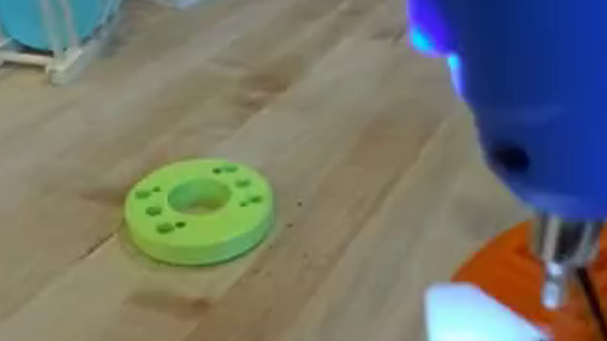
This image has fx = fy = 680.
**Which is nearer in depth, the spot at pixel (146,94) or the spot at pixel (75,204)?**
The spot at pixel (75,204)

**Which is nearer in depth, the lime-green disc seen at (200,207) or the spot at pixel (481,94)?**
The spot at pixel (481,94)

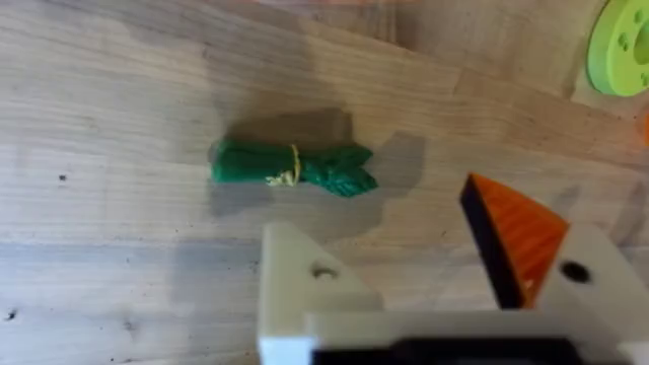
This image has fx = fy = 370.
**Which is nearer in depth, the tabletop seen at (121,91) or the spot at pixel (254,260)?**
The tabletop seen at (121,91)

